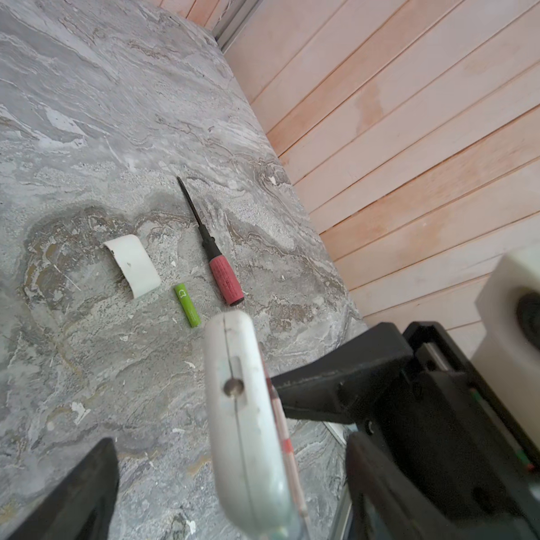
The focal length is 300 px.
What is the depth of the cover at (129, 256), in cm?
25.6
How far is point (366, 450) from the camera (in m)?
0.08
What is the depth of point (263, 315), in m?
0.39
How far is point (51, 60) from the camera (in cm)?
30.5
